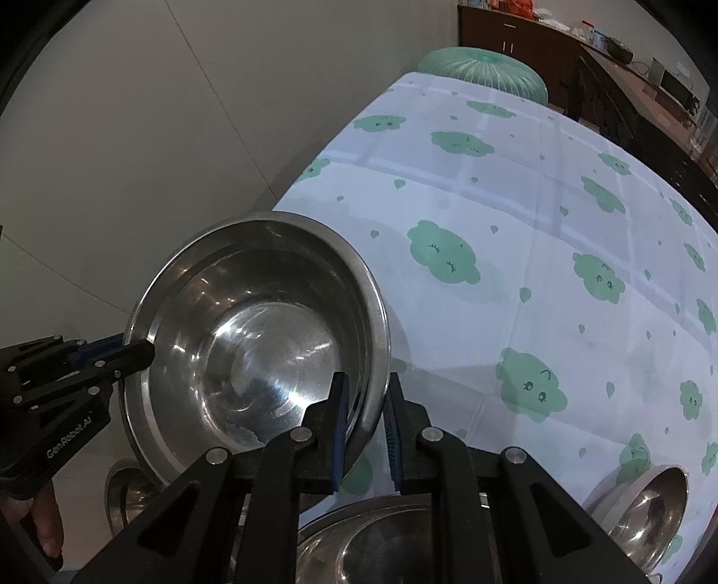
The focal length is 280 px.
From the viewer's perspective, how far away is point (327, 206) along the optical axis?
25.1 centimetres

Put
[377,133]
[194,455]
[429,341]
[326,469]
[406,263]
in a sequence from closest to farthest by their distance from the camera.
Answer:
[326,469], [194,455], [429,341], [406,263], [377,133]

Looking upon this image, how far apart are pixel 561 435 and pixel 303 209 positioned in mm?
301

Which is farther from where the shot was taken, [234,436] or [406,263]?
[406,263]

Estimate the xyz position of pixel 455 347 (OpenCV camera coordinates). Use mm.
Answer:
(67, 28, 188)

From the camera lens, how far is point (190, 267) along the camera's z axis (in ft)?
0.539

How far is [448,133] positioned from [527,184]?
0.112 meters

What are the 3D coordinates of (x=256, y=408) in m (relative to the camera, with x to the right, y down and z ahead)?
(-0.068, 0.064, 0.161)

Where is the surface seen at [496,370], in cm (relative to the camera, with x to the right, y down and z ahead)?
(9.6, 4.4, 17.7)

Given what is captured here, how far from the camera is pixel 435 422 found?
6.81 inches

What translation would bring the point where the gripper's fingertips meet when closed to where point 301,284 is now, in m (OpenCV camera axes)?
(-0.040, -0.053, 0.046)

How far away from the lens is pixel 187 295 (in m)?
0.169

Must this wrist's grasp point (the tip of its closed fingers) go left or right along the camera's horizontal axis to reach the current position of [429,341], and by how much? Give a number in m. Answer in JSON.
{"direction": "right", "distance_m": 0.048}

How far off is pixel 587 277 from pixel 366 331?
214 millimetres

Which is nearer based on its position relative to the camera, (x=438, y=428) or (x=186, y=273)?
(x=438, y=428)

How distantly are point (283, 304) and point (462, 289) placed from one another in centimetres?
13.2

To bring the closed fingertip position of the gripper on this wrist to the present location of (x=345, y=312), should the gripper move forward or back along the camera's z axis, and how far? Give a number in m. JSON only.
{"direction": "forward", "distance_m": 0.028}

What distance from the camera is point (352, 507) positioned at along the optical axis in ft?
0.367

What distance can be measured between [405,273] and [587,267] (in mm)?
175

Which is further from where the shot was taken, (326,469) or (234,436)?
(234,436)

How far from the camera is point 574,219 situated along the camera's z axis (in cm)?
20.6

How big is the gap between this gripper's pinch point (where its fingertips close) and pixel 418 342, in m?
0.077

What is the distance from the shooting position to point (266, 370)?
0.168m

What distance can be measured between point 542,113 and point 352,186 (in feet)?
1.109

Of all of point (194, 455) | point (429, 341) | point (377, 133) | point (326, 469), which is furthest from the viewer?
point (377, 133)

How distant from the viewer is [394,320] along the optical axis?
8.00 inches

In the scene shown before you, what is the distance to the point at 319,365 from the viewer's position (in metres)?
0.166
